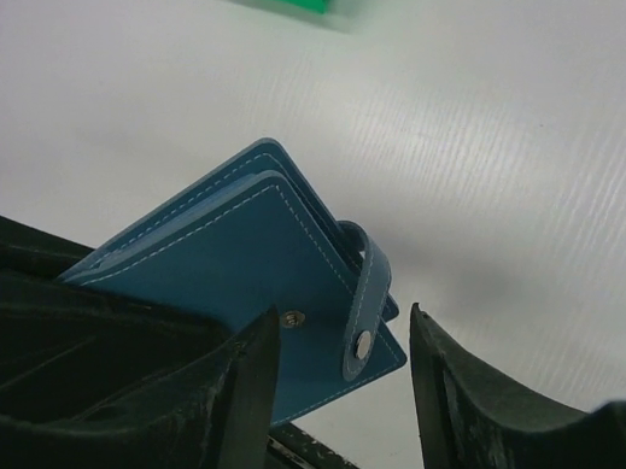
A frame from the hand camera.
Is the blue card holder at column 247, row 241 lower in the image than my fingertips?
no
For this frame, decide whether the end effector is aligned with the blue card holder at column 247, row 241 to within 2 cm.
no
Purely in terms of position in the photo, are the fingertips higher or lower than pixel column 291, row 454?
higher
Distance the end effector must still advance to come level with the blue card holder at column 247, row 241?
approx. 10 mm
